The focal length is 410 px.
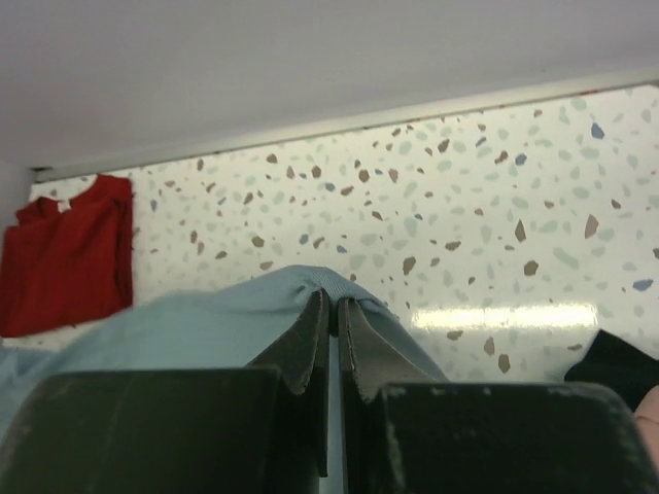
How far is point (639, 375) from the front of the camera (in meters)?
0.372

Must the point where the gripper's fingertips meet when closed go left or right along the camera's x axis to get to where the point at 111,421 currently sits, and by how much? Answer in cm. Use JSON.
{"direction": "left", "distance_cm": 1.6}

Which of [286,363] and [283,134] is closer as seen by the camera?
[286,363]

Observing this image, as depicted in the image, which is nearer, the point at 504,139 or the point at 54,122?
the point at 504,139

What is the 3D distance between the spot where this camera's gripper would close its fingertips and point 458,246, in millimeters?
379

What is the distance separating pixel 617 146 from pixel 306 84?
0.385 meters

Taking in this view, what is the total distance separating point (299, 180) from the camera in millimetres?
585

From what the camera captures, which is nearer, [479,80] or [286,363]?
[286,363]

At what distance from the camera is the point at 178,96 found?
55.5 centimetres

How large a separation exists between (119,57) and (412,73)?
0.356m

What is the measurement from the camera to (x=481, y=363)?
0.460m

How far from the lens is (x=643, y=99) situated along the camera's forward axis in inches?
18.46

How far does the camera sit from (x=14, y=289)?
0.682 meters

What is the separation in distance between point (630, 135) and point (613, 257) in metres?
0.148

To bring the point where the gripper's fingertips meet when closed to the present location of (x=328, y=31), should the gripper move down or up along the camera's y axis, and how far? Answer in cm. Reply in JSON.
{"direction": "up", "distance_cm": 26.1}

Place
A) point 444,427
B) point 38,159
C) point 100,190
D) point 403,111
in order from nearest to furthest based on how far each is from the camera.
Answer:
point 444,427, point 403,111, point 100,190, point 38,159

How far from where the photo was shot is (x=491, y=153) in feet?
1.669

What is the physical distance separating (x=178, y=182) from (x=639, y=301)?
643mm

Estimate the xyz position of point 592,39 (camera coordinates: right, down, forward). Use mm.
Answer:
(286, -240, 449)

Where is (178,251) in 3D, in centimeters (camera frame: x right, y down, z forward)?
(-24.5, -0.3, 62.2)

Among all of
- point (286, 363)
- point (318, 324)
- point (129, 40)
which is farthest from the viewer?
point (129, 40)

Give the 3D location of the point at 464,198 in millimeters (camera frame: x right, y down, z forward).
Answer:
(159, -69, 507)

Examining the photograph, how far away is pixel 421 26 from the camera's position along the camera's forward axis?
1.419ft

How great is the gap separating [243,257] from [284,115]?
0.717 ft

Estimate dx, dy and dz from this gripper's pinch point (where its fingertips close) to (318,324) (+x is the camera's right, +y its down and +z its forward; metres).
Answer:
(-0.004, 0.001, -0.042)

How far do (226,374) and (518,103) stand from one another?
57.2 cm

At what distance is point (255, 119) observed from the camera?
0.613 meters
